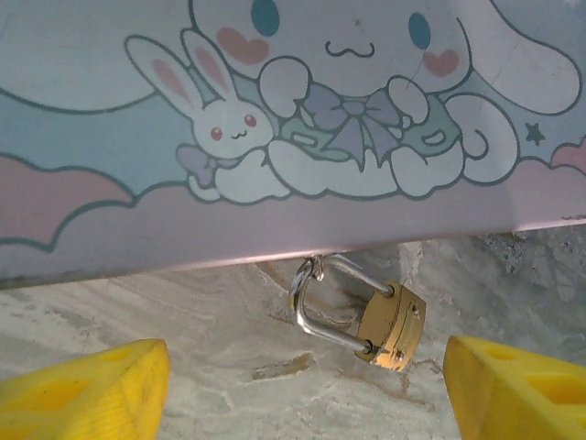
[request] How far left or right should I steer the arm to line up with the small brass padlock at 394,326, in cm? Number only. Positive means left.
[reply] -3
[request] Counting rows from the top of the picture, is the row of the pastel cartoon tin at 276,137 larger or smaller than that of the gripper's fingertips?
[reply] smaller
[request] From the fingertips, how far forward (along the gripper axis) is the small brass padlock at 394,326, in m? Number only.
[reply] 0.03
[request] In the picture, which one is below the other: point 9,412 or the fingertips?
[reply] point 9,412
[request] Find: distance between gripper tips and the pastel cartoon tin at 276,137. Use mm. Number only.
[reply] 57
